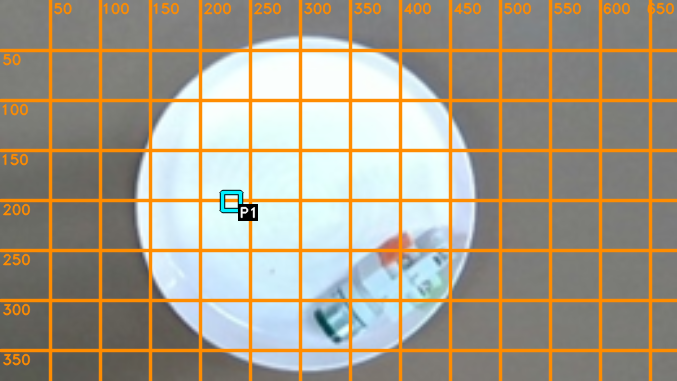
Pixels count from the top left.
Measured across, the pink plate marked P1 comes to 19 centimetres.
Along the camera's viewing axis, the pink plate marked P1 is 51 centimetres out.
